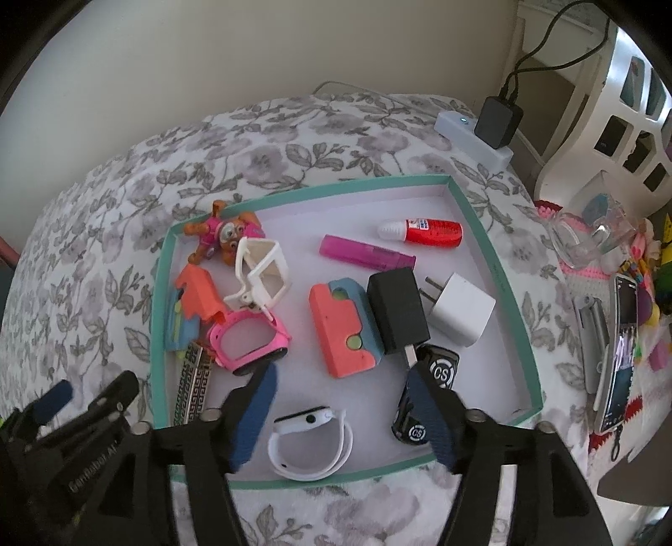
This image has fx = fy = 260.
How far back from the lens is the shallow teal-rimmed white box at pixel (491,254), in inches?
8 in
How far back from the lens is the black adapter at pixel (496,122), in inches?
9 in
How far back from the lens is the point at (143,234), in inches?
10 in
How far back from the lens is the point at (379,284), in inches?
6 in
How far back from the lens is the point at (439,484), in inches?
6 in
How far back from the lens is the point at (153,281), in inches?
9 in
